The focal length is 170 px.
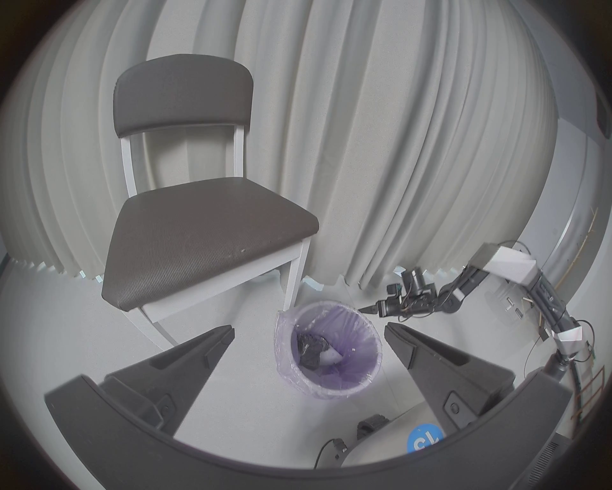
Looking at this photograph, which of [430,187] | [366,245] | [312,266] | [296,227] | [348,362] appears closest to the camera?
[296,227]

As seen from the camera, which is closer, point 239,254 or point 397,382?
point 239,254

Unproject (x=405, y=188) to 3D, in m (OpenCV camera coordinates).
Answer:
(0.338, -0.191, 0.481)

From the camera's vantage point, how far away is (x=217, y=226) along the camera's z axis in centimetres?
24.8

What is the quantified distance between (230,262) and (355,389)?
1.100 feet

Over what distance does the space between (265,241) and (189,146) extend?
43.8cm

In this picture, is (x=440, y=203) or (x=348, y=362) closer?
(x=348, y=362)

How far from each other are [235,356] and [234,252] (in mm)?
441

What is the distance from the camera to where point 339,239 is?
2.014 ft

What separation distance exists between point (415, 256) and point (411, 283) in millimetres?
648

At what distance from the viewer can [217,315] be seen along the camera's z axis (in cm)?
54.5

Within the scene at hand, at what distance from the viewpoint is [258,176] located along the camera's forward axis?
47.6 cm

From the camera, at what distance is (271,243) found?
0.839ft

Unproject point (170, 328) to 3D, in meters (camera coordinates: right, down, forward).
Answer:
(-0.489, 0.300, 0.451)

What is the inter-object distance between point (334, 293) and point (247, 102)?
2.690 ft

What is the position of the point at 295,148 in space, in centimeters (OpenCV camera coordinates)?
(-2.7, -27.9, 42.8)

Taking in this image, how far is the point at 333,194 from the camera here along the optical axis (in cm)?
54.6

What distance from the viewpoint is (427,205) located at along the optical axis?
633 millimetres

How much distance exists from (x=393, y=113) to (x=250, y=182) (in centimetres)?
46.2

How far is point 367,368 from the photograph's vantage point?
1.009 ft

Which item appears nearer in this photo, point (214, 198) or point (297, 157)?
point (214, 198)

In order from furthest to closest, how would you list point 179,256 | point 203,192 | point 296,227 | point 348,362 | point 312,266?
point 312,266 → point 348,362 → point 203,192 → point 296,227 → point 179,256

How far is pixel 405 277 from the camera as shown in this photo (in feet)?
1.267
